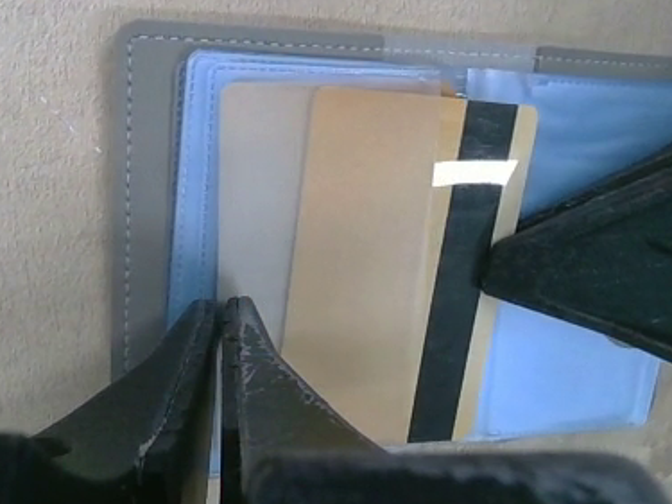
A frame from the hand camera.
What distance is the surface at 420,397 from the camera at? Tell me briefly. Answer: The estimated depth of the surface at 420,397 from the camera is 6.9 in.
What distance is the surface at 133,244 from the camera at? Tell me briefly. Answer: The estimated depth of the surface at 133,244 from the camera is 5.8 in.
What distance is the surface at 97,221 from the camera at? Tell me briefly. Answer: The estimated depth of the surface at 97,221 from the camera is 5.6 in.
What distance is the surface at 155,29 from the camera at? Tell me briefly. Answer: The estimated depth of the surface at 155,29 from the camera is 5.4 in.
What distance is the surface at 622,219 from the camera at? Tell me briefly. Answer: The estimated depth of the surface at 622,219 from the camera is 6.0 in.
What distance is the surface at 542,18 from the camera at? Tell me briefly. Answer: The estimated depth of the surface at 542,18 from the camera is 7.0 in.
